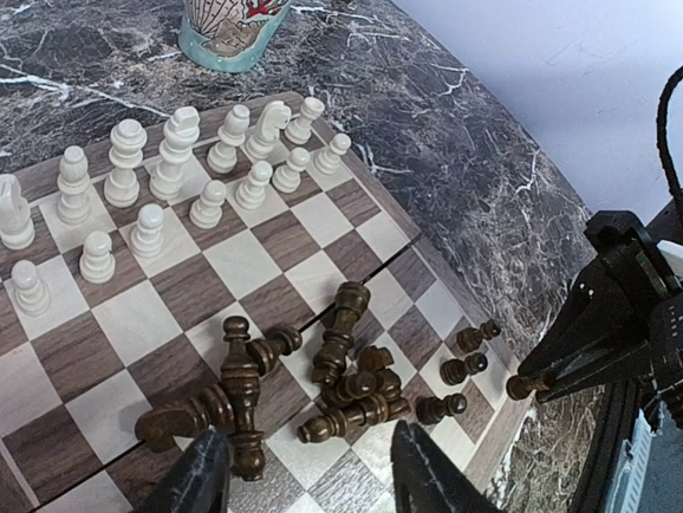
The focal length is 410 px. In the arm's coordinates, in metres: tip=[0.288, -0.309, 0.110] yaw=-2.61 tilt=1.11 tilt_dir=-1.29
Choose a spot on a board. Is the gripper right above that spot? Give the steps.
Board: at (40, 407)
Going straight down, the gripper lands at: (241, 459)
Gap right in the picture ≈ -0.080 m
Gap up in the picture ≈ 0.009 m
Picture right, in the arm's axes = (cos(yaw), sin(yaw)) = (cos(-2.61), sin(-2.61)) = (-0.862, -0.507)
Picture up, in the arm's axes = (-sin(yaw), cos(yaw)) = (0.507, -0.862)
Move = gap right × picture right + gap up × picture up = -0.080 × (-0.862, -0.507) + 0.009 × (0.507, -0.862) = (0.074, 0.033) m
New position = tip + move = (0.288, -0.309) + (0.074, 0.033) = (0.362, -0.276) m
Length of the move = √(0.074² + 0.033²) = 0.081 m
Lined up (within 0.02 m)? 0.081 ≥ 0.02, so no
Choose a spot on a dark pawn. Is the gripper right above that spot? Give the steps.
Dark pawn: at (455, 370)
Going straight down, the gripper lands at: (241, 459)
Gap right in the picture ≈ 0.122 m
Gap up in the picture ≈ 0.048 m
Picture right, in the arm's axes = (cos(yaw), sin(yaw)) = (cos(-2.61), sin(-2.61)) = (-0.862, -0.507)
Picture up, in the arm's axes = (-sin(yaw), cos(yaw)) = (0.507, -0.862)
Move = gap right × picture right + gap up × picture up = 0.122 × (-0.862, -0.507) + 0.048 × (0.507, -0.862) = (-0.081, -0.103) m
New position = tip + move = (0.288, -0.309) + (-0.081, -0.103) = (0.207, -0.412) m
Length of the move = √((-0.081)² + (-0.103)²) = 0.131 m
Lined up (within 0.02 m)? 0.131 ≥ 0.02, so no
